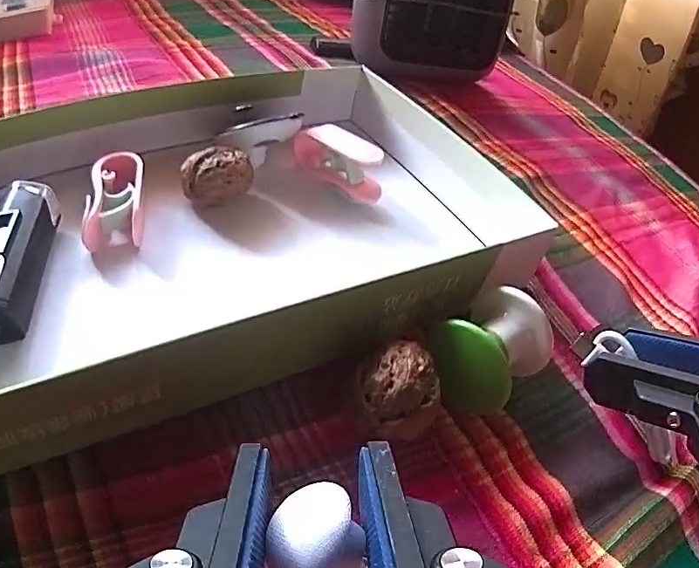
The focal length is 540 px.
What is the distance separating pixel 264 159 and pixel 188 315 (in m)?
0.11

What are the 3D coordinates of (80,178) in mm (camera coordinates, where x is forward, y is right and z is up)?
(220, -121, 50)

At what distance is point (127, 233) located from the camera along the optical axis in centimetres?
19.8

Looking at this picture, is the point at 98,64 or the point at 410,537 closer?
the point at 410,537

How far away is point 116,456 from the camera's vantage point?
0.14m

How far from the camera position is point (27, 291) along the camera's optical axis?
6.13 inches

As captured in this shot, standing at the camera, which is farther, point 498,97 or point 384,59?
point 498,97

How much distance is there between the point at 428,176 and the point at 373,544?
204 millimetres

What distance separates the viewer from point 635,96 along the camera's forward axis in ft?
2.80

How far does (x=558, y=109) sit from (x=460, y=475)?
36.1 centimetres

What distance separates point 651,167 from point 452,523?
1.174ft

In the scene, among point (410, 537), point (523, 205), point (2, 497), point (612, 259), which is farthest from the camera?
point (612, 259)

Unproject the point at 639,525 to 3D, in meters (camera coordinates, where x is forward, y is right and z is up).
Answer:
(0.152, 0.101, -0.080)

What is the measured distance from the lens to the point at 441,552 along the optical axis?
3.04 inches

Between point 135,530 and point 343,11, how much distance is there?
0.51 m

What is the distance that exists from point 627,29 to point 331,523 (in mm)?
980

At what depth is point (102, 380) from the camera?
4.74 inches

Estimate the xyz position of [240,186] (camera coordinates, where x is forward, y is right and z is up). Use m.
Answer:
(0.213, -0.044, 0.040)

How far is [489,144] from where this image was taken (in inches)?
12.77

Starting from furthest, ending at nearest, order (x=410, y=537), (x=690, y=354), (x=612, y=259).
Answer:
(x=612, y=259)
(x=690, y=354)
(x=410, y=537)

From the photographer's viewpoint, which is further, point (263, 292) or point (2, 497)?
point (263, 292)

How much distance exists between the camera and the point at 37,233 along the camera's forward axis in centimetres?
16.9

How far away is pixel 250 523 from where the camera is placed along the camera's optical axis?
85mm
